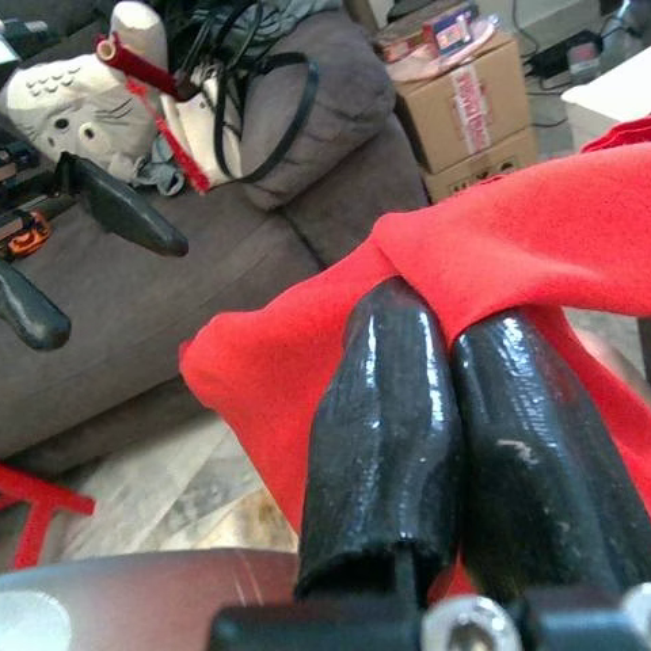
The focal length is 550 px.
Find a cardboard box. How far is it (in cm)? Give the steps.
Pixel: (455, 114)
Edges: (451, 70), (490, 145)
Apparent size = √((490 - 451)² + (145 - 70)²) = 85 px
True size ≈ 16.3 cm
Distance = focal length × true size / apparent size = 550 × 16.3 / 85 = 105.5 cm
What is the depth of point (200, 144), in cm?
93.6
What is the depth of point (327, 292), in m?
0.108
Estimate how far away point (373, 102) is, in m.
0.806
